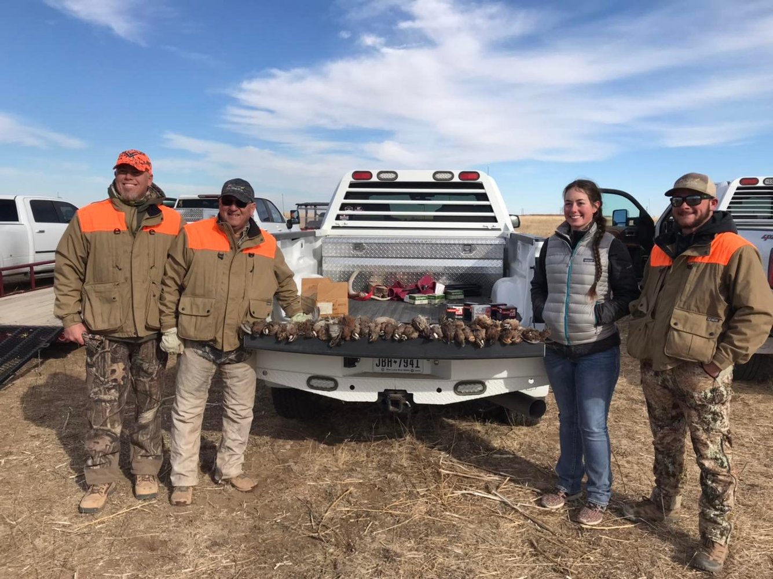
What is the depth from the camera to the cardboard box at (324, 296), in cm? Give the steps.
Edge pixels: (300, 296), (348, 296)
Actual size parallel to the image plane ~ 35.7 cm
Size in the image = 348 - 300 = 48 px
Focal length ~ 560 px
Distance from the camera = focal length * actual size / size in the image = 560 * 35.7 / 48 = 416.5 cm
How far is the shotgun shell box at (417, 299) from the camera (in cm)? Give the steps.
Edge pixels: (404, 299), (428, 298)
Actual size parallel to the image plane ~ 21.2 cm
Size in the image = sqrt((428 - 404)**2 + (299 - 298)**2) = 24 px
Distance from the camera = focal length * actual size / size in the image = 560 * 21.2 / 24 = 494.7 cm
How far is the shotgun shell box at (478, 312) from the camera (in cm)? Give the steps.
Edge pixels: (463, 311), (491, 311)
Actual size parallel to the image plane ~ 19.4 cm
Size in the image = 491 - 463 = 28 px
Distance from the camera = focal length * actual size / size in the image = 560 * 19.4 / 28 = 388.0 cm
